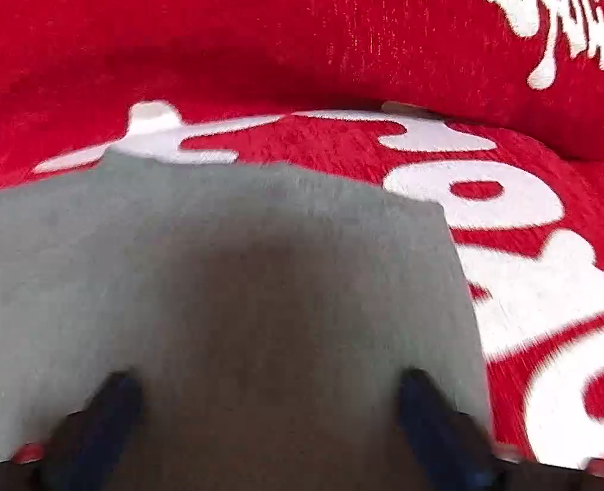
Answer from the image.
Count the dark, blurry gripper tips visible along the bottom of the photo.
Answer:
There are two dark gripper tips.
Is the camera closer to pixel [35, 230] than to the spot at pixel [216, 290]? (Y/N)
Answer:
N
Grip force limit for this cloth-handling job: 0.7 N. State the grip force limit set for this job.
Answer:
0.7 N
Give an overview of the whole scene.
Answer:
A grey cloth covers much of the lower left and middle of the view, resting on a soft red fabric printed with bold white shapes. More red fabric with white markings rises behind it. Two out-of-focus dark gripper tips reach in from the bottom, and a soft shadow falls on the grey cloth.
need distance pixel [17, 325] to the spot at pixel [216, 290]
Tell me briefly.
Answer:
I get 0.092 m.
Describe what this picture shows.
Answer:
A piece of plain grey fabric lies on red cloth with white lettering or patterns, with two blurry dark gripper tips at the bottom edge.
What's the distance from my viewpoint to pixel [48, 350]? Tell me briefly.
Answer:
That's 0.114 m.
